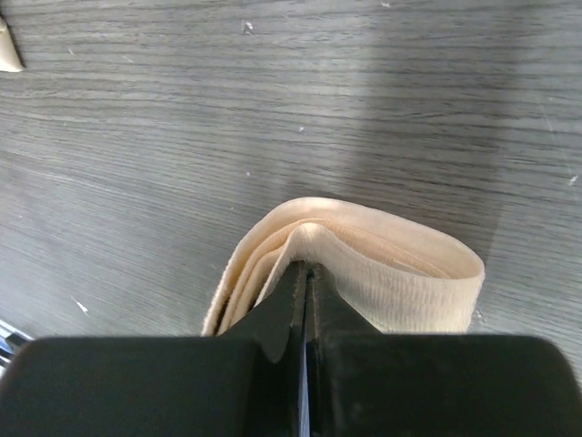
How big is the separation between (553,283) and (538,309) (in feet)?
0.036

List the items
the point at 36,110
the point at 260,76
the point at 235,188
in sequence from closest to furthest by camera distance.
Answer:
the point at 260,76 < the point at 235,188 < the point at 36,110

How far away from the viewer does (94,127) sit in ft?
0.631

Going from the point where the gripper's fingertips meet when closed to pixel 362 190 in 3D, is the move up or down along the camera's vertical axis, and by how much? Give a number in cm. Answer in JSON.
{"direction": "up", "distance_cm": 2.9}

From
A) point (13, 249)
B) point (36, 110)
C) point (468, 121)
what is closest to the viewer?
point (468, 121)

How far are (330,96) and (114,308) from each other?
0.242 metres

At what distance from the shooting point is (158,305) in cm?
25.0

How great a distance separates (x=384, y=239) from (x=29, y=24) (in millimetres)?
179

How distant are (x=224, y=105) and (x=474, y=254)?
0.328 feet

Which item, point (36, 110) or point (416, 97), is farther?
point (36, 110)

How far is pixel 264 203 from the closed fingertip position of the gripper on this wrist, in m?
0.032

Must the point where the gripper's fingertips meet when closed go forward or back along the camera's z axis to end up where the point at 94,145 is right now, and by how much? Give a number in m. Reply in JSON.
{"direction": "forward", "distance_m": 0.050}

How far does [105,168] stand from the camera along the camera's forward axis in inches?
8.06

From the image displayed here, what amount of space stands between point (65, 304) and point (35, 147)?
0.163 metres

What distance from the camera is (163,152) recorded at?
17.5cm

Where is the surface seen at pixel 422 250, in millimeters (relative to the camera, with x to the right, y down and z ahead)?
(43, 10, 125)

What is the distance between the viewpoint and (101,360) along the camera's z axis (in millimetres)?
34

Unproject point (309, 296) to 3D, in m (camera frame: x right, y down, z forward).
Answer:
(0.005, 0.021, 0.108)

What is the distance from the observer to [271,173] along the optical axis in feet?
0.488

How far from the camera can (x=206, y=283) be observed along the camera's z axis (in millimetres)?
209

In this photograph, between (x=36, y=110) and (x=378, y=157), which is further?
(x=36, y=110)

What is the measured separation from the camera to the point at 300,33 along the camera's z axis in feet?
0.381

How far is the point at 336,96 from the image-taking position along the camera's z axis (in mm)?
120

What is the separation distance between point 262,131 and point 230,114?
0.56 inches

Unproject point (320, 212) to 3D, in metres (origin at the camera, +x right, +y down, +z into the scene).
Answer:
(0.011, -0.002, 0.139)

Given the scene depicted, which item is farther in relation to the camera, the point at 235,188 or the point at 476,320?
the point at 235,188

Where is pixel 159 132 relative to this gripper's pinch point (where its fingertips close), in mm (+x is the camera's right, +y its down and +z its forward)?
(-61, -56, 21)
